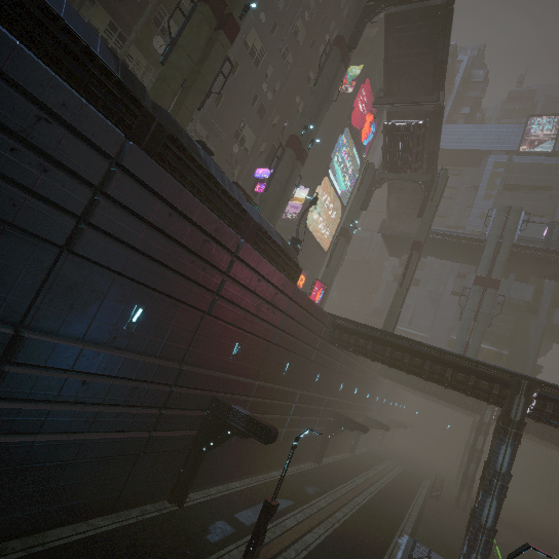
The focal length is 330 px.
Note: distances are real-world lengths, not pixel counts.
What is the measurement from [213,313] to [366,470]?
29943mm

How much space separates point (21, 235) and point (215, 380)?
9631 mm

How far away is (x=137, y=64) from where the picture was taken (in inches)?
855

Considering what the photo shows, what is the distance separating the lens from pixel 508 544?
104 ft

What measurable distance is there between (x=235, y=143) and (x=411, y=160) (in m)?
16.3

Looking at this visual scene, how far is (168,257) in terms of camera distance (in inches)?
464

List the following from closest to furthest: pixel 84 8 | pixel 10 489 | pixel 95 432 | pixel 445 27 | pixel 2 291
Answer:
pixel 2 291 → pixel 10 489 → pixel 95 432 → pixel 84 8 → pixel 445 27

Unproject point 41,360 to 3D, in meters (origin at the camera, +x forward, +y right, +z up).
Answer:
(9.20, -6.49, -2.24)

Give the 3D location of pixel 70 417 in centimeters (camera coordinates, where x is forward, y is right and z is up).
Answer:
(1017, -639, -427)

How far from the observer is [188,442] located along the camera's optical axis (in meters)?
14.8

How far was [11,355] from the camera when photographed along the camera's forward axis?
8.66 meters

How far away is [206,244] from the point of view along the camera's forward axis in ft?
42.9

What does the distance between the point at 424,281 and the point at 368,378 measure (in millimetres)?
20396

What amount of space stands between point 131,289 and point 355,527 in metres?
19.3

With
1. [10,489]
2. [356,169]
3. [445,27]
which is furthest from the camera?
[356,169]

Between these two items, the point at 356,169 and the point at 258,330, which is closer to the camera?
the point at 258,330

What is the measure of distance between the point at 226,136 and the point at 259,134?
13.6 ft

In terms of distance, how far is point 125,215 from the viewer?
10291 millimetres

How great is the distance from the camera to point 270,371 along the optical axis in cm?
1973

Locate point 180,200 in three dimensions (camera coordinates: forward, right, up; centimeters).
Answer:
(1171, -340, 268)

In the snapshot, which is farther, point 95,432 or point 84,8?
point 84,8

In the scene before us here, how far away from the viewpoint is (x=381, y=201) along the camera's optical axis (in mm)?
69214

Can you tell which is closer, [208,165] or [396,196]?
[208,165]
